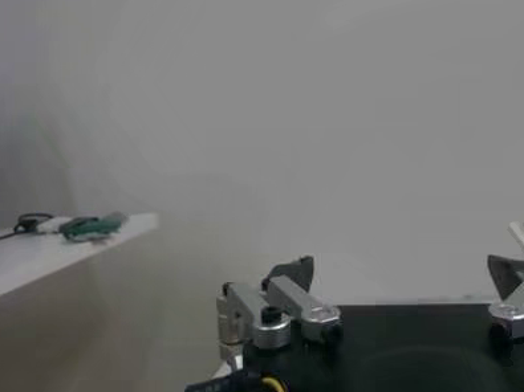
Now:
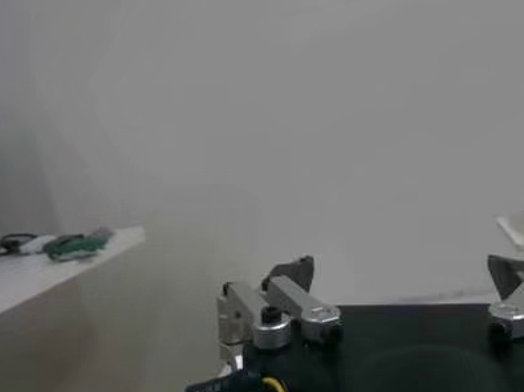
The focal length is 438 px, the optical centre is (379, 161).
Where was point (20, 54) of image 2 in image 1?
[47, 39]
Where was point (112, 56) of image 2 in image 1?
[134, 43]
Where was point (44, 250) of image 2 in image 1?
[60, 231]
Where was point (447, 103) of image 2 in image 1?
[464, 105]
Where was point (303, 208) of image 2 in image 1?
[314, 203]
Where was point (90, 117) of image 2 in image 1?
[111, 102]
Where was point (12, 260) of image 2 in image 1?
[29, 238]
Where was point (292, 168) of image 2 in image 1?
[305, 163]
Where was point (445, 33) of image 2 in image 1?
[464, 35]
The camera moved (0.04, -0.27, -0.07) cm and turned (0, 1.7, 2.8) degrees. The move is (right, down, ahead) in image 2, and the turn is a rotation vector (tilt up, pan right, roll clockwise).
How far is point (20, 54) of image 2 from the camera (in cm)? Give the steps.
Same point in image 1: (47, 39)
Lens distortion: too large to triangulate
Estimated depth: about 72.0 cm
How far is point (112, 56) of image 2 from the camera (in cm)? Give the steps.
Same point in image 1: (134, 43)
Lens distortion: small
With the camera's turn undone = (134, 43) rotated by (0, -1.7, -2.8) degrees = (111, 54)
Parallax in y = 54 - 56 = -2 px, too small to triangulate
Estimated depth: about 70.6 cm
